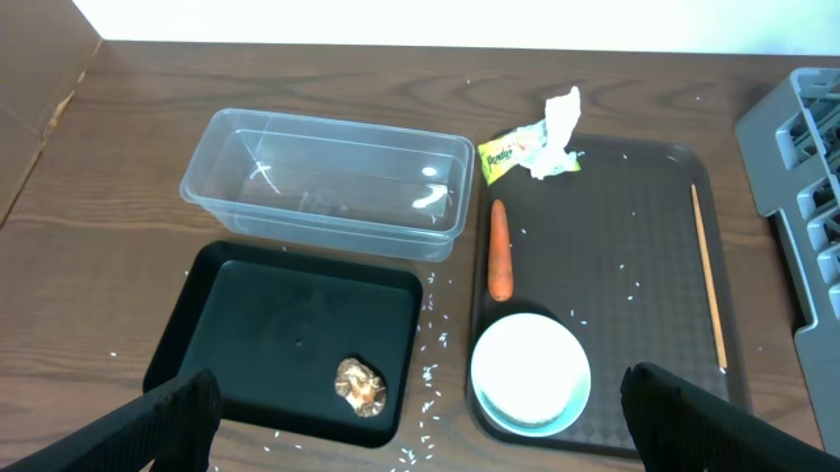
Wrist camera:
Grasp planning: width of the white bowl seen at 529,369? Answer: 11.9 centimeters
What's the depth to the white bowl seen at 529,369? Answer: 45.8 centimeters
